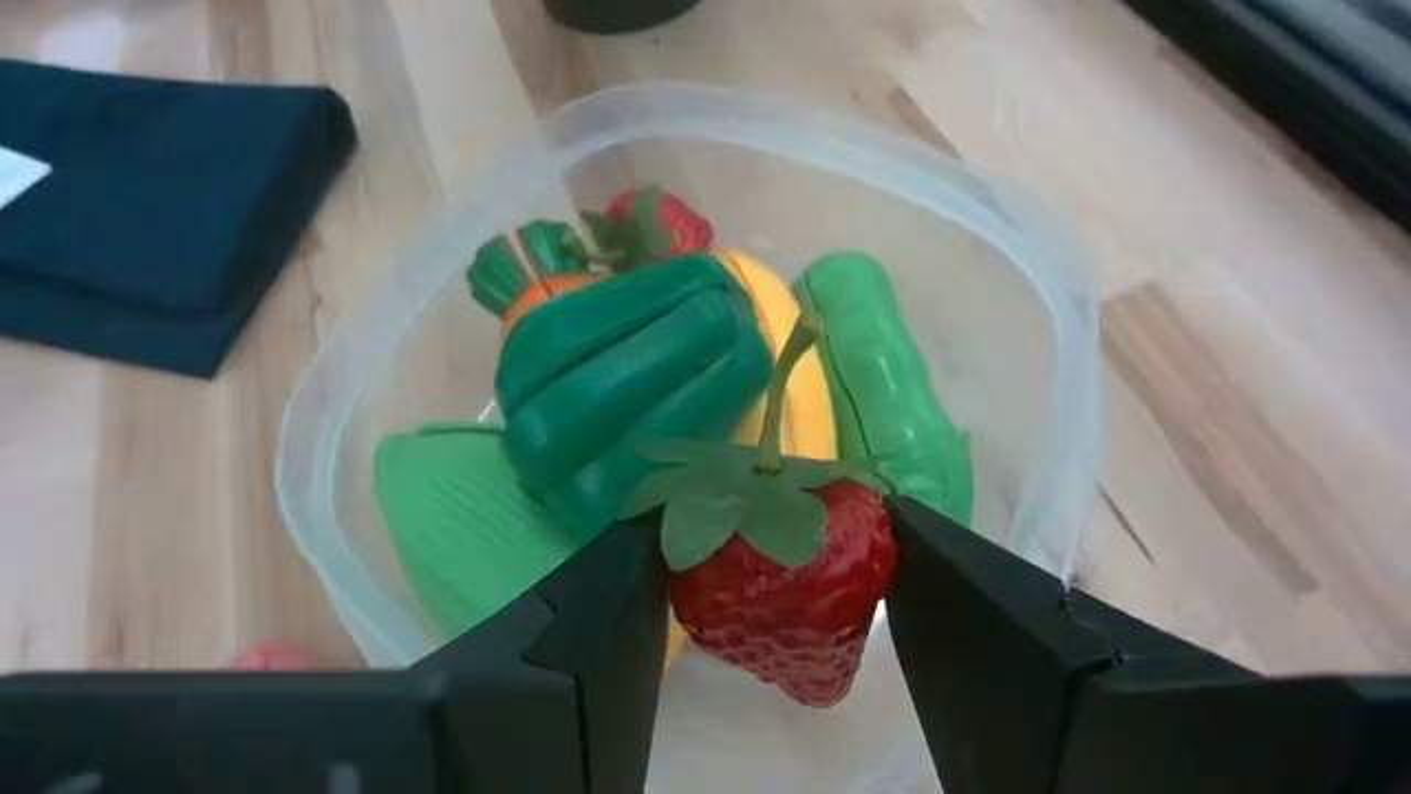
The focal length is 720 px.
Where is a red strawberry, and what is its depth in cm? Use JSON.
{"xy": [649, 230], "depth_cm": 20.8}
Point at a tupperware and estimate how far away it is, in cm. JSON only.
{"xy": [1021, 360], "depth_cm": 20.7}
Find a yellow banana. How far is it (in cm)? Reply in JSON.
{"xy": [810, 433], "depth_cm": 16.2}
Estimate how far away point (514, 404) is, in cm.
13.9
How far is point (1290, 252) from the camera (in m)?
0.216
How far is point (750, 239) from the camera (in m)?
0.244
